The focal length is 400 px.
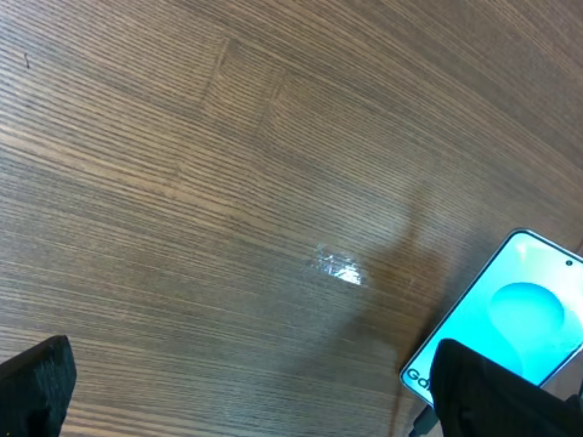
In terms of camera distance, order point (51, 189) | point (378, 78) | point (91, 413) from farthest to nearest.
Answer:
point (378, 78), point (91, 413), point (51, 189)

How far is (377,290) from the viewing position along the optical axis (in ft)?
0.950

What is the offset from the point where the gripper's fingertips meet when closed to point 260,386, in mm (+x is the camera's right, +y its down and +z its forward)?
(-12, 79, 169)

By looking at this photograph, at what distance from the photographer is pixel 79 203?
0.196 m

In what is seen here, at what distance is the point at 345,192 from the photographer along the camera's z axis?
263mm

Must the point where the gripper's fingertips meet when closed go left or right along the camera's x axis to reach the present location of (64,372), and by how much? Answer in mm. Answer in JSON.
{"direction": "left", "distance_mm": 43}

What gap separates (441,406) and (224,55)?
0.193m

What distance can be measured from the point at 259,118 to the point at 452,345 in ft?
0.563

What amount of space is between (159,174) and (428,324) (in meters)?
0.235

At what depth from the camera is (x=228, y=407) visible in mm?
256

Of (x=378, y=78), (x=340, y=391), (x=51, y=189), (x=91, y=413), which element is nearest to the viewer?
(x=51, y=189)

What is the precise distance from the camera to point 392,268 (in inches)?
11.50

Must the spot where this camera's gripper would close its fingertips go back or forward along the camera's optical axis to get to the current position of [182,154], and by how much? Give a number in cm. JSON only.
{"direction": "forward", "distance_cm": 11.9}

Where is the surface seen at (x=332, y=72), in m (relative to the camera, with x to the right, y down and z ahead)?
(0.024, -0.089, 0.243)

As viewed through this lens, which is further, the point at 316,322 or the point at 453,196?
the point at 453,196

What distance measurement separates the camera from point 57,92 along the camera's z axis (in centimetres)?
18.3

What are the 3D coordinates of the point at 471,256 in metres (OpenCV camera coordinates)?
(0.142, 0.030, 0.324)

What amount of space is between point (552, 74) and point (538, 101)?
0.023 metres

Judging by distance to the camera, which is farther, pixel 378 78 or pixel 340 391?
pixel 340 391

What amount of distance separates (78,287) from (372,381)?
0.727ft

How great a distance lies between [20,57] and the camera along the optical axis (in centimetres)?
17.4

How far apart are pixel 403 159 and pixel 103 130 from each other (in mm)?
192

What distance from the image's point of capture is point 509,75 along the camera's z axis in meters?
0.304

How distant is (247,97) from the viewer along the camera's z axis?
0.734 ft

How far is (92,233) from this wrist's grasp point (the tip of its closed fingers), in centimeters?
14.6

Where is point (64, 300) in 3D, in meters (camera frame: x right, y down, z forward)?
(-0.122, 0.044, 0.201)

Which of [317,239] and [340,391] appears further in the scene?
[340,391]
